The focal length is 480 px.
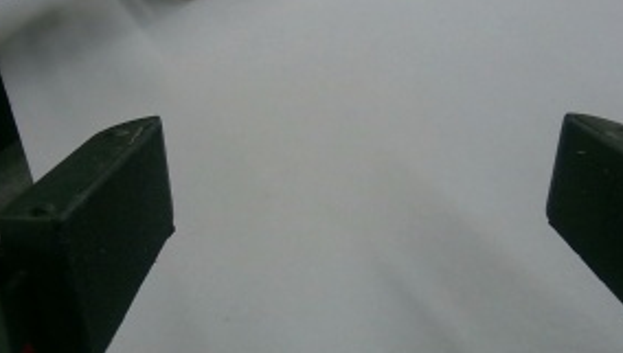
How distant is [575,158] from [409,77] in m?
0.172

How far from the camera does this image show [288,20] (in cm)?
32.2

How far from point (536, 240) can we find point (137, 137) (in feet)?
0.505

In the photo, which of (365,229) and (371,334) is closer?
(371,334)

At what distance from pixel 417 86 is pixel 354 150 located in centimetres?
5.1

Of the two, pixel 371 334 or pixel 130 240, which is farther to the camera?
pixel 371 334

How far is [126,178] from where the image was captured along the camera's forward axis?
8.5 cm

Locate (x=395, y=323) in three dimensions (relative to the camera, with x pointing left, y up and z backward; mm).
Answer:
(-32, -55, -181)

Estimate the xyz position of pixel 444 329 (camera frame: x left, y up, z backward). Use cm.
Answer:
(-4.8, -5.5, -17.4)

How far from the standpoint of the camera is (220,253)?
0.224 metres

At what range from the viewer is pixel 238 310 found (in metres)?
0.204

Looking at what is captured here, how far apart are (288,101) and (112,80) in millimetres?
149

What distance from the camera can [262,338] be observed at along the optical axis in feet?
0.634

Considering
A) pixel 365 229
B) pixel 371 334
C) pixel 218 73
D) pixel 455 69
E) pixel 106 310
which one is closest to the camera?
pixel 106 310

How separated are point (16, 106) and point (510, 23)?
34.8 cm

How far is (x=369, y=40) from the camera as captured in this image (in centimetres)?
28.5

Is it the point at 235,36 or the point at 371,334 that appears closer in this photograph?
the point at 371,334

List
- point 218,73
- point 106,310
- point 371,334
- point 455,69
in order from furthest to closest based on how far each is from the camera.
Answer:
point 218,73
point 455,69
point 371,334
point 106,310

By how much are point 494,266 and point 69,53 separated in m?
0.360

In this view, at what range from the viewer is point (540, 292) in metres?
0.171

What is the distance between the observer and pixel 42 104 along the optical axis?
1.150ft

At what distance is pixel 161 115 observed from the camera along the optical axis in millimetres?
300

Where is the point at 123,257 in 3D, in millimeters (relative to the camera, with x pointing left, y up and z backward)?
(32, -14, -84)
